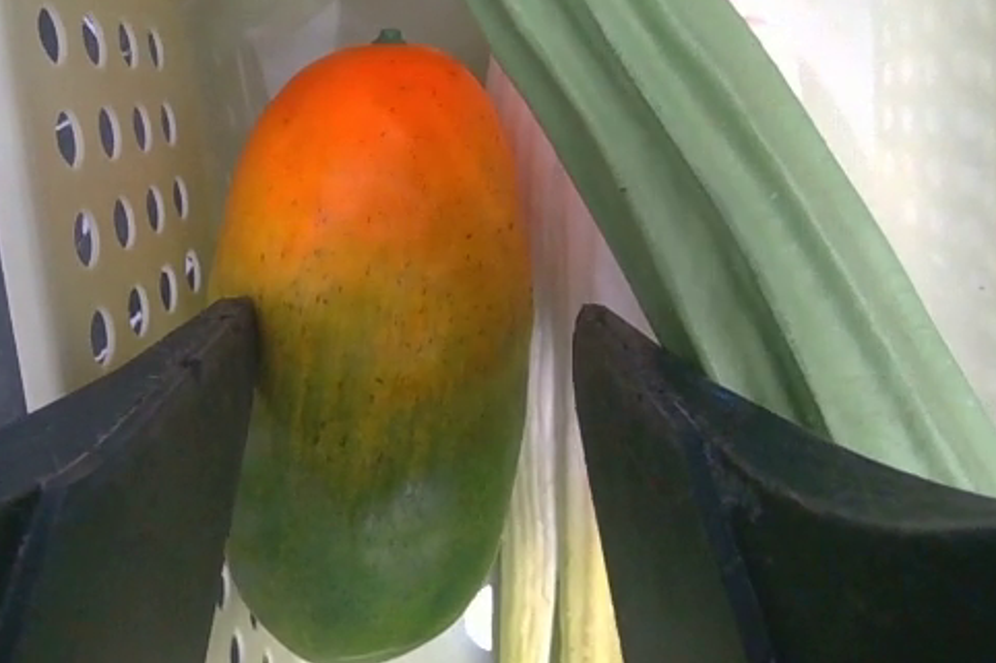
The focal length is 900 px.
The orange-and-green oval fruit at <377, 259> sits 0.8 in from the gripper's fingertips.
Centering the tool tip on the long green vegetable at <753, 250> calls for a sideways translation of 1.6 in right.
